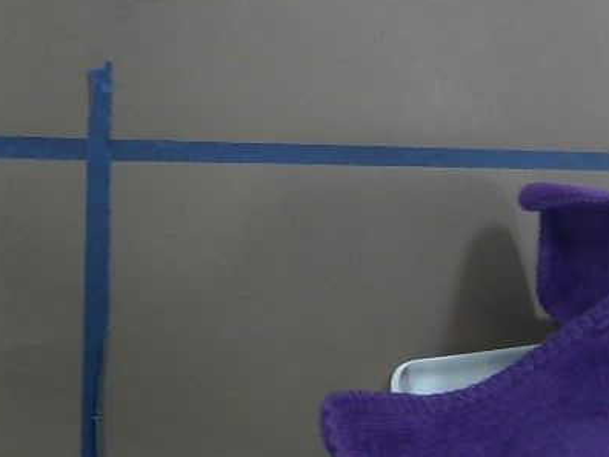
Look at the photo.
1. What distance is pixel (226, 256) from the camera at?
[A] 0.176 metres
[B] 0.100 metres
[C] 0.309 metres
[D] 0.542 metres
C
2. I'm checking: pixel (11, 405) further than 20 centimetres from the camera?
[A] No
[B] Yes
B
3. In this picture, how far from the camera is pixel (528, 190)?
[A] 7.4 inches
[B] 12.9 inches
B
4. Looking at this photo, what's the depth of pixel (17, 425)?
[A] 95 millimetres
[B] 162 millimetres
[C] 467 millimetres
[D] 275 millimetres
D
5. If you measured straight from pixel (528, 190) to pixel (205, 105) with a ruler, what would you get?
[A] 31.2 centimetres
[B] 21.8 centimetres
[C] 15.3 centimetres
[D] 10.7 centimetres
C
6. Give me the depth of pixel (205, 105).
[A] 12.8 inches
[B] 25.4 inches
A
